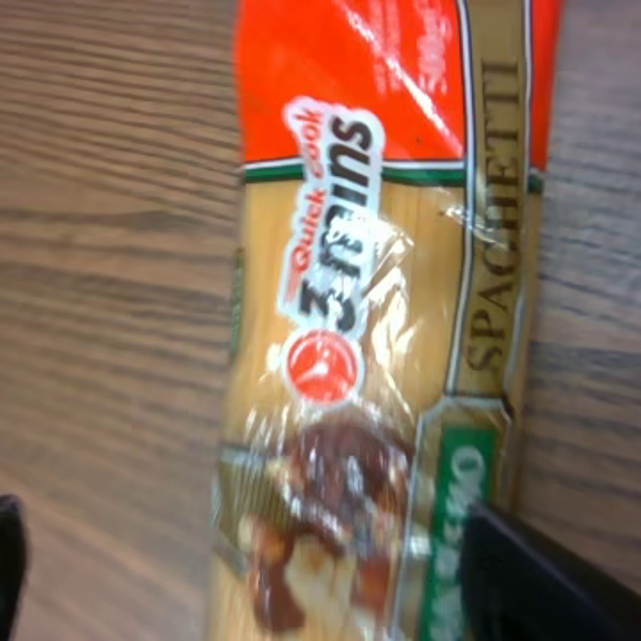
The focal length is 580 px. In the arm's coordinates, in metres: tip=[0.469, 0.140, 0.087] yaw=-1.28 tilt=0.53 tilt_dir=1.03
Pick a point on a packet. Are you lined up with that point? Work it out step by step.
Packet: at (394, 88)
Going straight down, the gripper lands at: (314, 455)
Offset right in the picture ~ 0.017 m
Offset up in the picture ~ 0.085 m
Picture right, in the arm's axes = (cos(yaw), sin(yaw)) = (cos(-1.28), sin(-1.28)) = (0.287, -0.958)
Picture up, in the arm's axes = (-sin(yaw), cos(yaw)) = (0.958, 0.287)
Move = offset right * picture right + offset up * picture up = 0.017 * (0.287, -0.958) + 0.085 * (0.958, 0.287) = (0.086, 0.008) m
New position = tip + move = (0.469, 0.140) + (0.086, 0.008) = (0.555, 0.148) m
Distance to move = sqrt(0.086**2 + 0.008**2) = 0.086 m
Lined up (within 0.02 m)? 0.086 >= 0.02, so no
